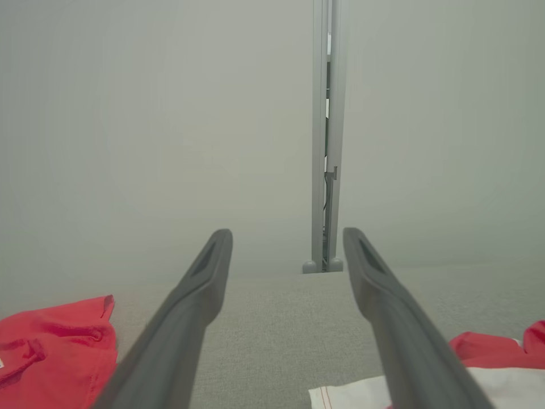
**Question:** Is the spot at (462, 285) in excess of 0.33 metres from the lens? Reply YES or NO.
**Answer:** YES.

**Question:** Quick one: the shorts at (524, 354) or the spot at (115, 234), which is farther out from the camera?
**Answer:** The spot at (115, 234).

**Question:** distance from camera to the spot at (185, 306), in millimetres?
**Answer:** 74 millimetres.

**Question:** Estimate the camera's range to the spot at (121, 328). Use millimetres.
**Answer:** 371 millimetres.

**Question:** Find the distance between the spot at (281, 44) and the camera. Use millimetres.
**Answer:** 585 millimetres.

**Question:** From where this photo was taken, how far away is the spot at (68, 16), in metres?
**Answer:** 0.557 metres.

